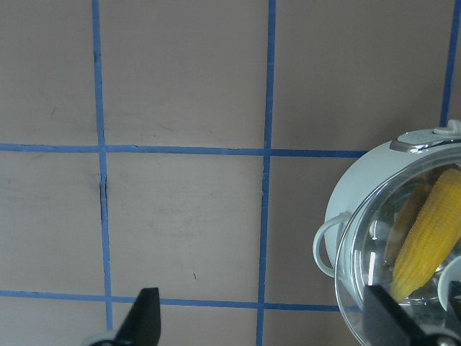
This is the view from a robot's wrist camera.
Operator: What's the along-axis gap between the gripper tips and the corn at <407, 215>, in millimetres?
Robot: About 276 mm along the axis.
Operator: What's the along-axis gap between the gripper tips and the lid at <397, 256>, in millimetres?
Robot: About 256 mm along the axis.
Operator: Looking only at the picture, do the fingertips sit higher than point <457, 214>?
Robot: No.
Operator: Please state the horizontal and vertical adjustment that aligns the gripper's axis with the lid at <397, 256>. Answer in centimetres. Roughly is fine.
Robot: Move the gripper 20 cm right and 7 cm down.
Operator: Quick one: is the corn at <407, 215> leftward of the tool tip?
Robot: No.
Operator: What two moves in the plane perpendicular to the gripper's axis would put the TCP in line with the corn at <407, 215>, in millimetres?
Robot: Shift 218 mm right and 27 mm down.
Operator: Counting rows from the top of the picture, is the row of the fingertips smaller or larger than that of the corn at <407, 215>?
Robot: The row number is larger for the fingertips.
